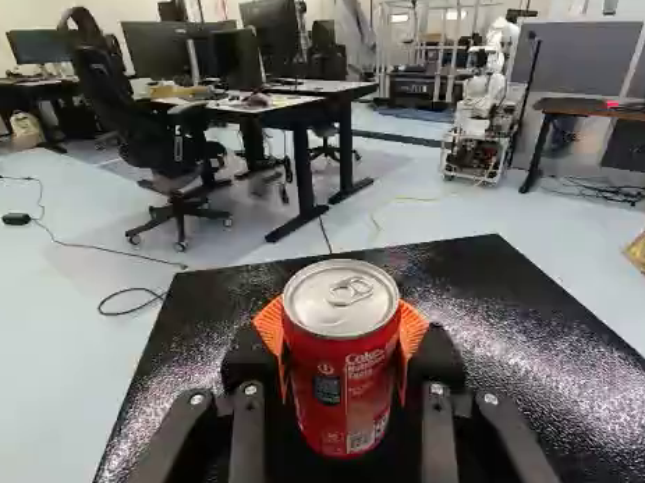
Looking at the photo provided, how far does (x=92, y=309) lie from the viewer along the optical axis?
162.3cm

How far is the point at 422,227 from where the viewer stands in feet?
7.18

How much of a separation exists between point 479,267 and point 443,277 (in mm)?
56

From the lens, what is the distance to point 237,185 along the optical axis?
118.48 inches

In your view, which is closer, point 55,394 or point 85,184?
point 55,394

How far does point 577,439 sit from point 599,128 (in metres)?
3.35

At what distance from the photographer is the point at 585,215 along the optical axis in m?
2.24

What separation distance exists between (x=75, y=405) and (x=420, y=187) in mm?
2580

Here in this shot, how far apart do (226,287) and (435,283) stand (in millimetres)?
269

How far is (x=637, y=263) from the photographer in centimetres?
171.3

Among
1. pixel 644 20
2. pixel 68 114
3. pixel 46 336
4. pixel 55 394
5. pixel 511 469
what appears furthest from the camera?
pixel 68 114

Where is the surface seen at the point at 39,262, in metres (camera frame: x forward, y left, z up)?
(2.012, 1.645, -0.123)

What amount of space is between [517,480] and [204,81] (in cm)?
288.8

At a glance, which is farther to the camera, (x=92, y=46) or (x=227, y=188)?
(x=227, y=188)

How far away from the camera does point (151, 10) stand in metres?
5.11

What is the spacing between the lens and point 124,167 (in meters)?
3.53

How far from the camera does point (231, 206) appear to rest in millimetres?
2611

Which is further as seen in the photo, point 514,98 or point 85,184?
point 85,184

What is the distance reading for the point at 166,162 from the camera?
1.90m

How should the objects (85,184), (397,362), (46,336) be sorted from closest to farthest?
(397,362), (46,336), (85,184)

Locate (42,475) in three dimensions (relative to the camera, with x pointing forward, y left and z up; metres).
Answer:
(0.972, 0.822, -0.688)

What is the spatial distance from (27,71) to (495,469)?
20.305 feet

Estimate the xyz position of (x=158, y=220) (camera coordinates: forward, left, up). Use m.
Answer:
(2.239, 1.068, 0.136)
